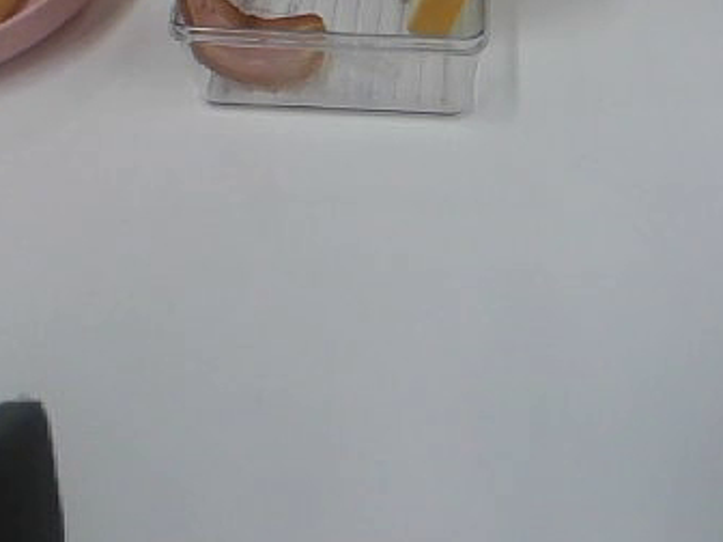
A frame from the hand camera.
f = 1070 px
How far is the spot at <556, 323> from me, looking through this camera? Its depth is about 40.7 cm.
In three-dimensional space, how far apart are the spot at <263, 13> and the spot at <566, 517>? Roughly 27.7 cm in a straight line.
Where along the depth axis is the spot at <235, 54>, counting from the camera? 45.7 cm.
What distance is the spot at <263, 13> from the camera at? Around 51.1 cm.
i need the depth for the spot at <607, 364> I'd say 39.6 cm.
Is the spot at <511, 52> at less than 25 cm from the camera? nope
